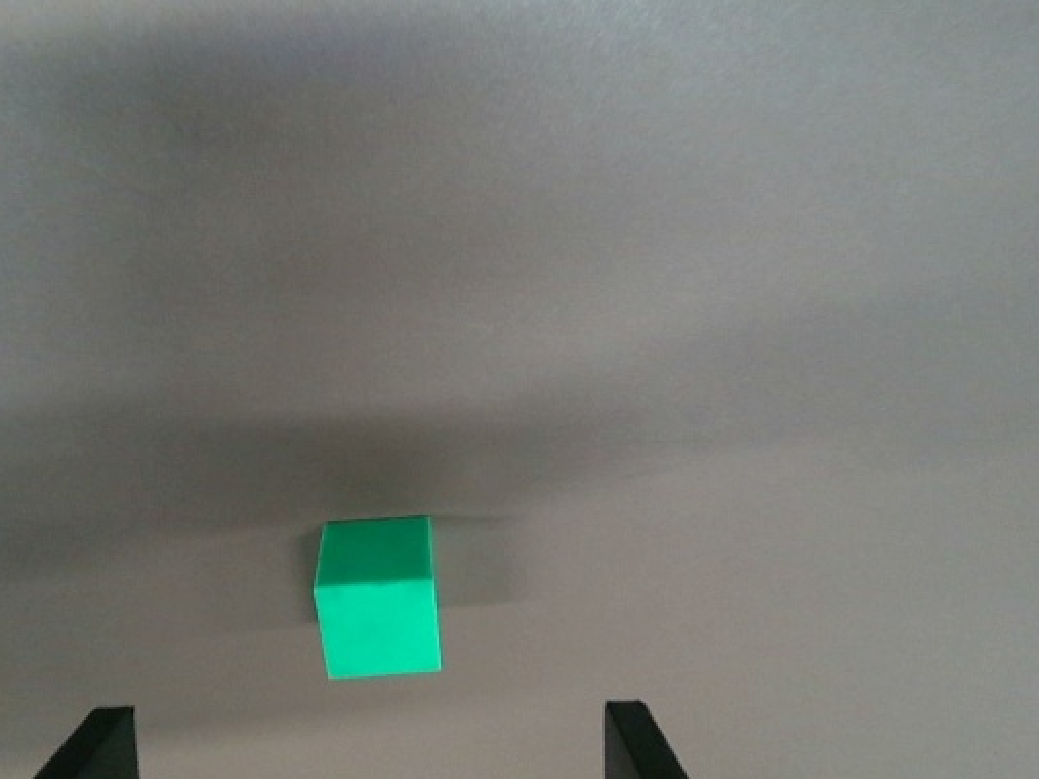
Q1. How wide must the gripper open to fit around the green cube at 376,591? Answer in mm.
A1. 35

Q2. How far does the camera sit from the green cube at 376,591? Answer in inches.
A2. 9.1

